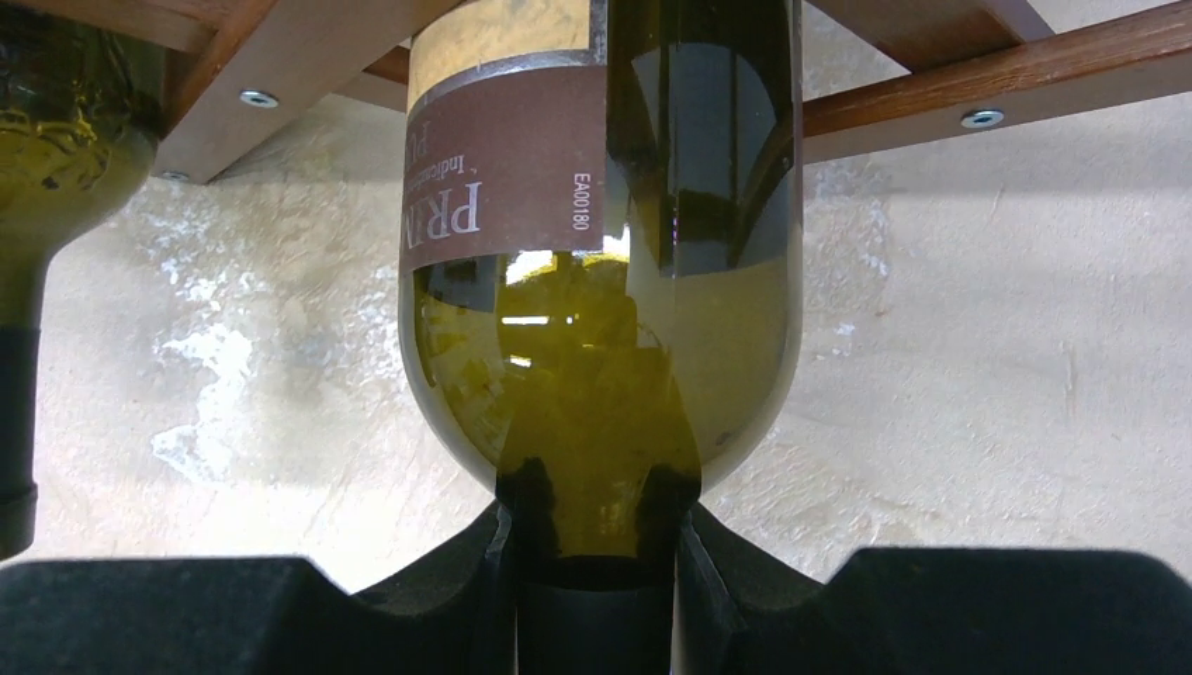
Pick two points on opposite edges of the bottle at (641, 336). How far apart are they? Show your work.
Real size: about 6.7 cm
Edges: (401, 336), (799, 336)
Size in pixels = 799 - 401 = 398 px
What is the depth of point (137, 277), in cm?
22.4
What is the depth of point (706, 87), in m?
0.087
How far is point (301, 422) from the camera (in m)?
0.220
